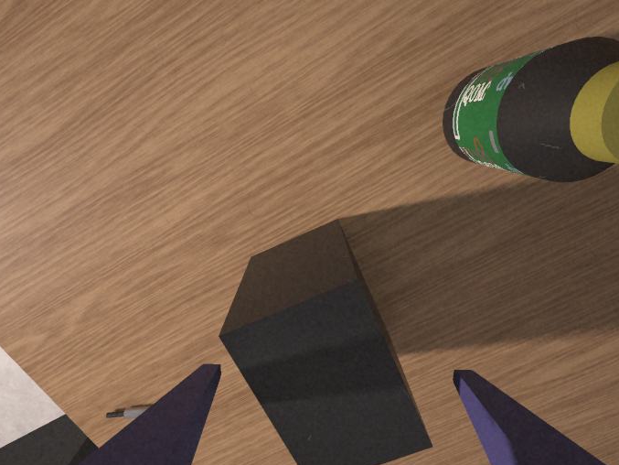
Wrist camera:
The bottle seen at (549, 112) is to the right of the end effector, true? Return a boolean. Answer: true
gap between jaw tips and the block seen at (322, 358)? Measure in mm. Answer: ~28 mm
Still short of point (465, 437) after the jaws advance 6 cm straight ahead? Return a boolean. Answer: true
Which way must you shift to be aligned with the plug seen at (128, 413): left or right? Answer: left
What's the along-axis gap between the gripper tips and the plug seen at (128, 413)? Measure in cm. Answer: ~6.2 cm
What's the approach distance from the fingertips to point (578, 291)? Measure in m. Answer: ~0.073 m
